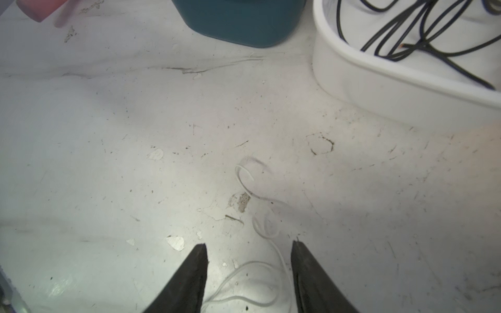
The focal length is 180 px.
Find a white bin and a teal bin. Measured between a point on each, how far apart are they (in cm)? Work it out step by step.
White bin: pixel (435, 101), depth ≈ 10.7 cm
Teal bin: pixel (254, 23), depth ≈ 15.9 cm
Difference in the image plane ≈ 13.4 cm
Depth difference = 15.9 − 10.7 = 5.2 cm
Total distance = √(difference in the image plane² + depth difference²) = √(13.4² + 5.2²) = 14.4 cm
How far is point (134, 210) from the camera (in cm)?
17.2
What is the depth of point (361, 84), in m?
0.13
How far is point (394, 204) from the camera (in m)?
0.14
